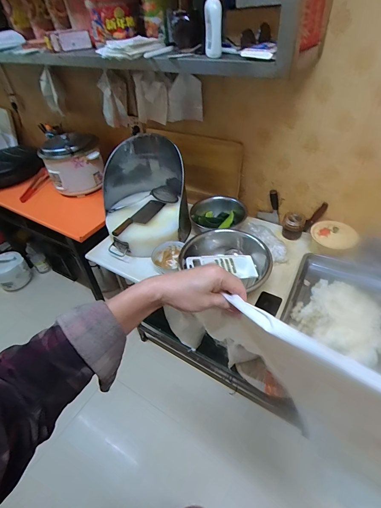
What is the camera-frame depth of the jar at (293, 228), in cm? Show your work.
Edges: (293, 212), (293, 240)
True span across the view ≈ 12.0 cm
Apparent span = 240 − 212 = 28 px
Focal length ≈ 280 px
Depth = focal length × true span ÷ apparent span = 280 × 12.0 ÷ 28 = 120.0 cm
